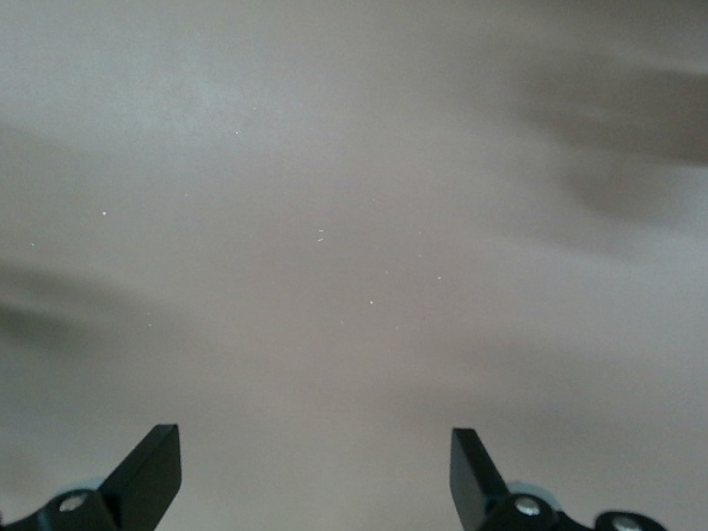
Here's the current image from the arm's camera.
How far away does the spot at (302,209) sit from the point where this was shot in m? No need to be exact. Tell me briefly.
Answer:
Approximately 0.55 m.
Depth of the spot at (332,513) from the viewer in m? No need to be exact. Answer in a sentence.
Answer:
That's 0.60 m.
So how far away from us is the spot at (65,365) in this picture in m? No need to be exact. Answer in a sentence.
Answer:
I'd estimate 0.59 m.
